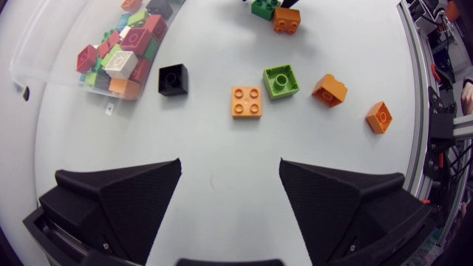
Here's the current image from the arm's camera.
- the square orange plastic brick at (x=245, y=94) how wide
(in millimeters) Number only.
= 31
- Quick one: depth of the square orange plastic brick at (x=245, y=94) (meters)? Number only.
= 0.174
